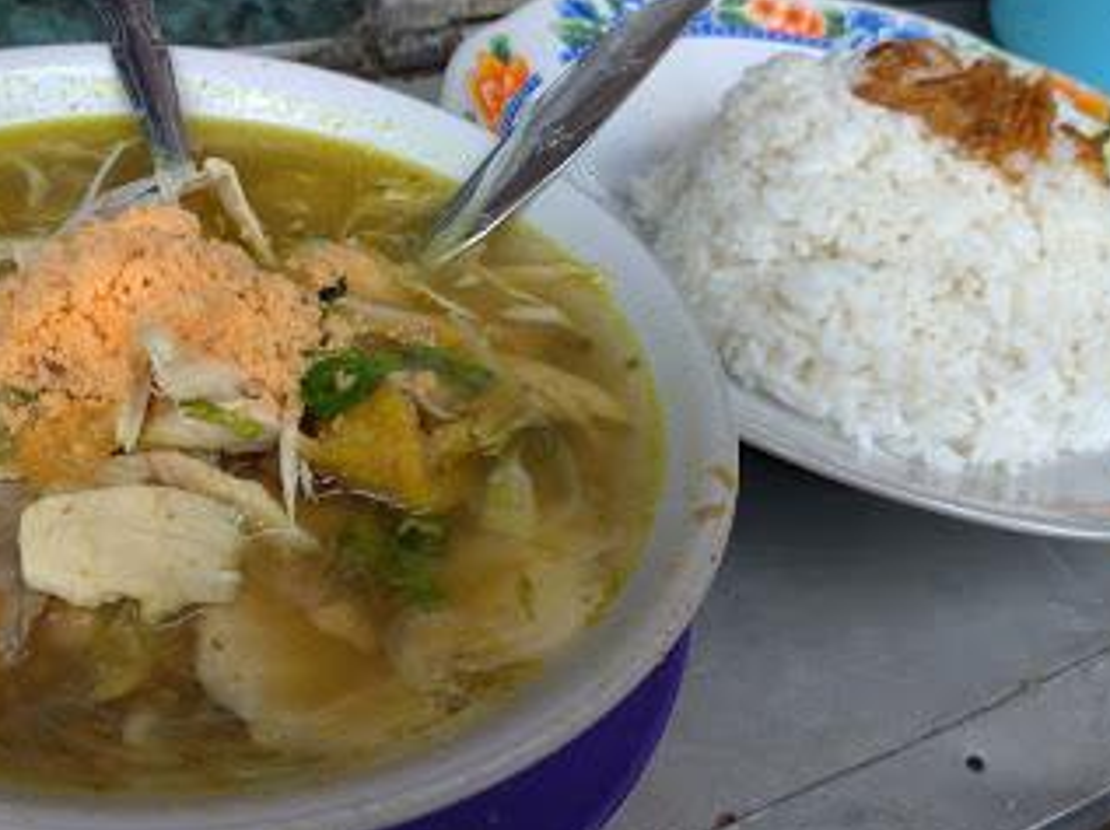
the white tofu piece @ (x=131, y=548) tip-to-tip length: 3.3cm
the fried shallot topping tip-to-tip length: 6.1cm
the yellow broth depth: 31.3cm
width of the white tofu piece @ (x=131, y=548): 2.0cm
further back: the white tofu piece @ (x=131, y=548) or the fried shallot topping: The fried shallot topping
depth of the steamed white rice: 44.1cm
